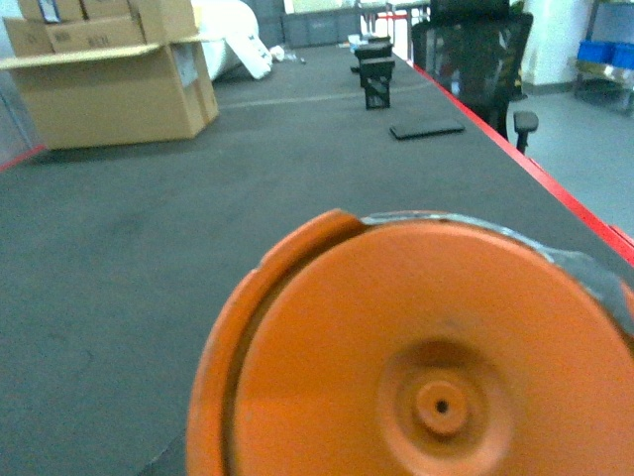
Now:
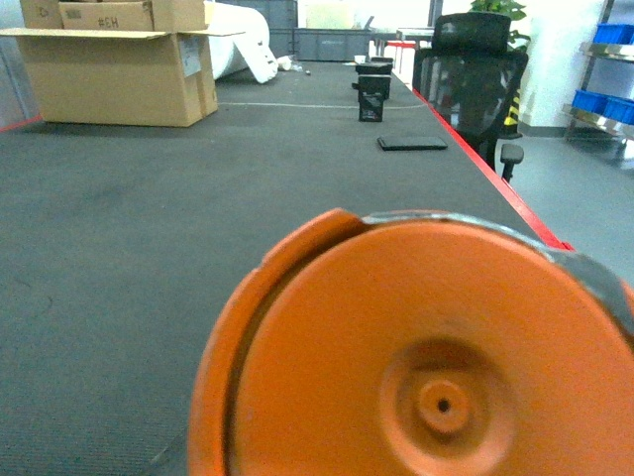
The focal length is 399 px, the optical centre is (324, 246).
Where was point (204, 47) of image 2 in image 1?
[198, 53]
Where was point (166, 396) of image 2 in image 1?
hidden
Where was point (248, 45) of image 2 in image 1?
[239, 41]
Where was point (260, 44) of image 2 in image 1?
[251, 38]
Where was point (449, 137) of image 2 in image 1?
[464, 117]
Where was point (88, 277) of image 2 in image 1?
[123, 323]
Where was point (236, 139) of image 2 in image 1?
[244, 146]
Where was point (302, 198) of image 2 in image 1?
[325, 206]
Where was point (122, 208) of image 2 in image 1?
[143, 240]
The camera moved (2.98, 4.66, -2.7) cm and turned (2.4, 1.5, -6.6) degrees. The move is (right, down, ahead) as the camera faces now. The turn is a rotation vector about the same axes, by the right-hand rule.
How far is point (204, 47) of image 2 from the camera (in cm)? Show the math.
Same point in image 1: (198, 53)
Lens distortion: small
Corrected for the turn = (198, 53) rotated by (-2.4, -1.5, 6.6) degrees = (211, 58)
Disparity in y = 58 - 47 = 11 px
Pixels from centre = 58 - 246 = -188 px
Depth = (focal length × move down - pixels from centre × move ahead) / disparity = (399 × 4.66 - (-188) × (-2.7)) / 11 = (1859.34 - 507.6) / 11 = 1351.74 / 11 = 122.9 cm
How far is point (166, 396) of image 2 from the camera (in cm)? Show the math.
Same point in image 1: hidden, so can't triangulate
Estimated depth ≈ 35.3 cm
